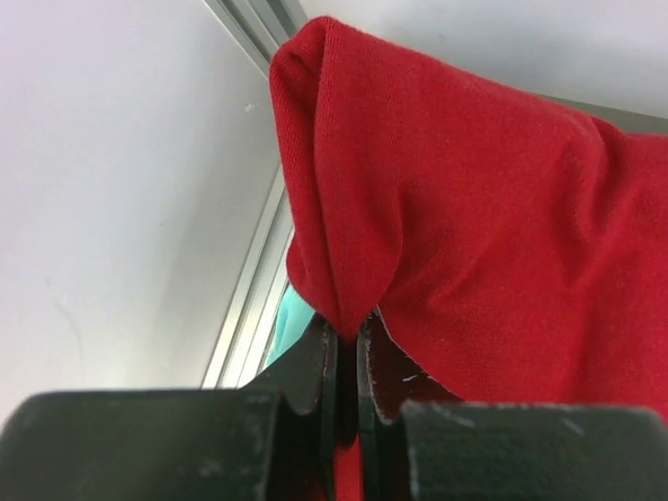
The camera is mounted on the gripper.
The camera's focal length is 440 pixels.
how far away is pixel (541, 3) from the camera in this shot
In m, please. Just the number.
0.190

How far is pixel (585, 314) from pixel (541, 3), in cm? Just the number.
13.6

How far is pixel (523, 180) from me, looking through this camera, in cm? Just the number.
16.0

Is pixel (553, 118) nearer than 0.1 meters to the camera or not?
no

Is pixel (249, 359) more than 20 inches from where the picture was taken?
no

